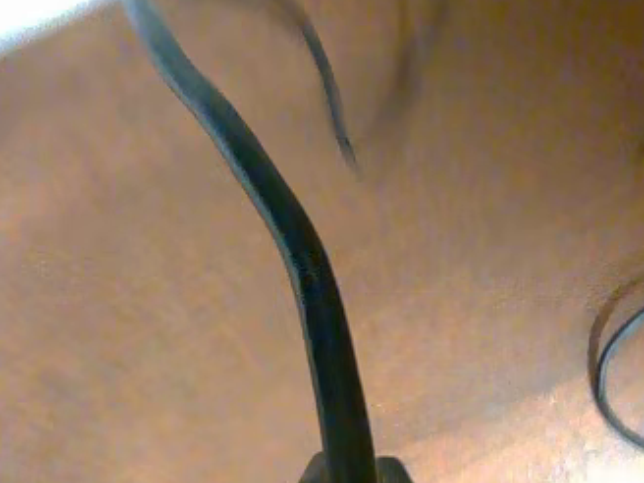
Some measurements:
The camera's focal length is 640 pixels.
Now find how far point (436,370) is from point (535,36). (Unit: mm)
My estimate is 255 mm.
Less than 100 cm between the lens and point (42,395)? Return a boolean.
True
